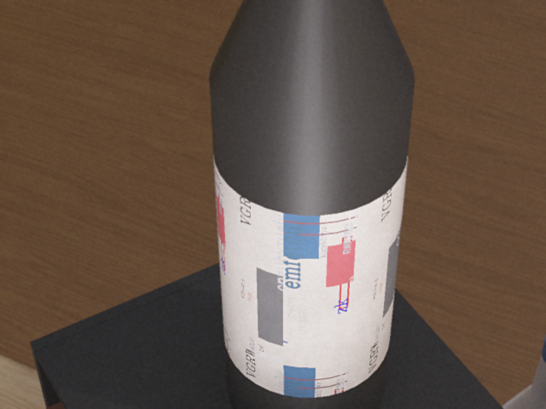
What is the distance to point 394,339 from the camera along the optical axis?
0.564m

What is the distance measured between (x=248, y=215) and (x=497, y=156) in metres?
1.996

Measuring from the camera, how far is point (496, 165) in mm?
2338

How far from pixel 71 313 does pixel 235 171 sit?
5.533ft

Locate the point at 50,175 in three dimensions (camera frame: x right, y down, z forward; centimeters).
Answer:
(-46.0, -5.9, 232.6)

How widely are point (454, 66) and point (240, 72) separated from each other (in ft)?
7.400

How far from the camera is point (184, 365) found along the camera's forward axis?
0.553 m

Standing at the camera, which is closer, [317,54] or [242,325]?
[317,54]

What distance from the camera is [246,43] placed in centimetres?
38.9

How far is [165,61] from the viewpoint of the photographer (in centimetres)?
261.1

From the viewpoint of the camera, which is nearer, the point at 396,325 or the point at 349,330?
the point at 349,330

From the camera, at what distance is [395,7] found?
9.080 ft

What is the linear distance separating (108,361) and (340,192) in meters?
0.199

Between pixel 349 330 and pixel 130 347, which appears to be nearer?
pixel 349 330

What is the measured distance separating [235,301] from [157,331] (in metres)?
0.110

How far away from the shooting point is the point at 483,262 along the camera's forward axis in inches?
84.11

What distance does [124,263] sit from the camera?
2.142m

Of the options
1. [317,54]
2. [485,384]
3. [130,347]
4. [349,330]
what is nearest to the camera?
[317,54]

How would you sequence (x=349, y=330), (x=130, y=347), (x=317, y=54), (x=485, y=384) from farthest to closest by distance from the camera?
(x=485, y=384) → (x=130, y=347) → (x=349, y=330) → (x=317, y=54)

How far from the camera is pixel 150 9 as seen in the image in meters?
2.768

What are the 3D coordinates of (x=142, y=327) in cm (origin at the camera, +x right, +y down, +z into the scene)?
(-6.6, 6.3, 57.1)

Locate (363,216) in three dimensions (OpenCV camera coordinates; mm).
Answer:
(34, 5, 421)

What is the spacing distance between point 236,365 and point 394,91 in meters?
0.163
